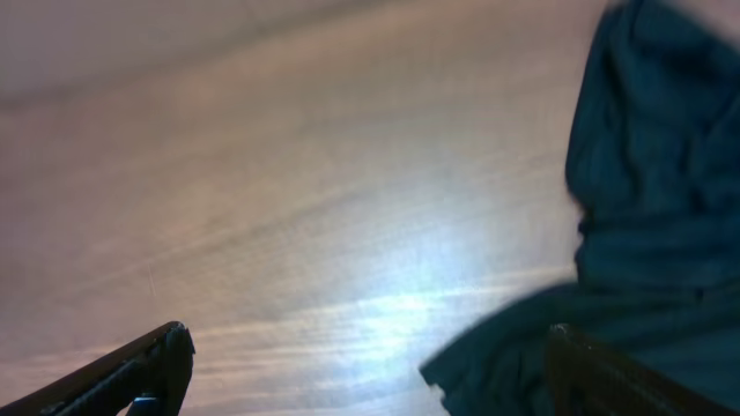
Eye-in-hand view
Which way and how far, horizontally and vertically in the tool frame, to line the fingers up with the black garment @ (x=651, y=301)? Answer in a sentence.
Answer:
Aligning the claw with the black garment @ (x=651, y=301) in the gripper's frame takes 244 millimetres right and 136 millimetres down.
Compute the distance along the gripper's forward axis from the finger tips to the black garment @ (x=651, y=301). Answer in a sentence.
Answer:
Moving straight along its axis, the tool tip reaches the level of the black garment @ (x=651, y=301) after 187 millimetres.
